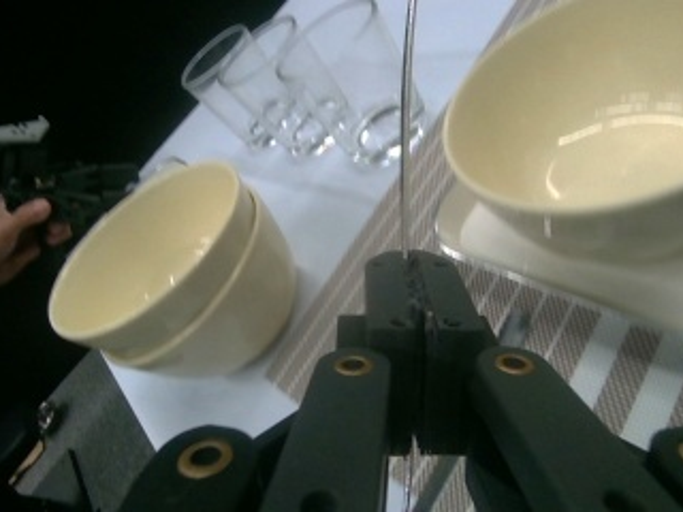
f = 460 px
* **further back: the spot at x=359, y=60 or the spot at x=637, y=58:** spot at x=359, y=60
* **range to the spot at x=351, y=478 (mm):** 50
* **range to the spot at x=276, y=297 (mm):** 258
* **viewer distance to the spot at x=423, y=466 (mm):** 189
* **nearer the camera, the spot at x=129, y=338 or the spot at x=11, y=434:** spot at x=129, y=338
